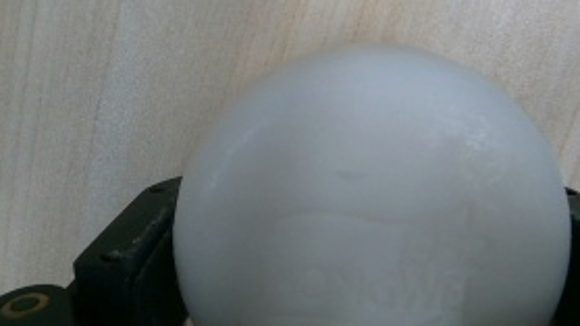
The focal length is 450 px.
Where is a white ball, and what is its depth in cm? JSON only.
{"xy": [373, 214], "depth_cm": 6.5}
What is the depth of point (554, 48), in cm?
9.8
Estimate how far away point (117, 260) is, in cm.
6.6
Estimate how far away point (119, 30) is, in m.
0.097
